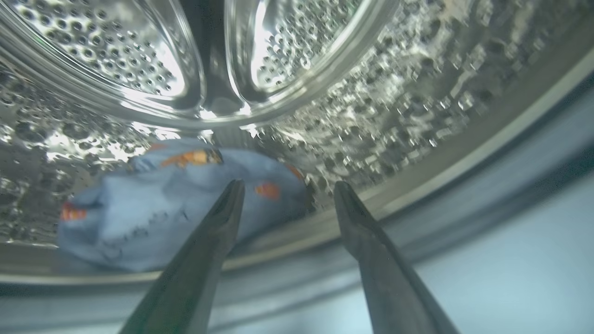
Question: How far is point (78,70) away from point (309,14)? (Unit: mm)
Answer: Roughly 266 millimetres.

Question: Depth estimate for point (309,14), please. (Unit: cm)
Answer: Roughly 25.3 centimetres.

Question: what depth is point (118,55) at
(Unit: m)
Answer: Roughly 0.251 metres.

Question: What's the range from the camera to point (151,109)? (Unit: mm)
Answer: Roughly 295 millimetres.

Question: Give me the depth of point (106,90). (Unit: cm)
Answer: Roughly 26.5 centimetres.

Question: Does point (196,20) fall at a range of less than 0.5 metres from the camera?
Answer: Yep.

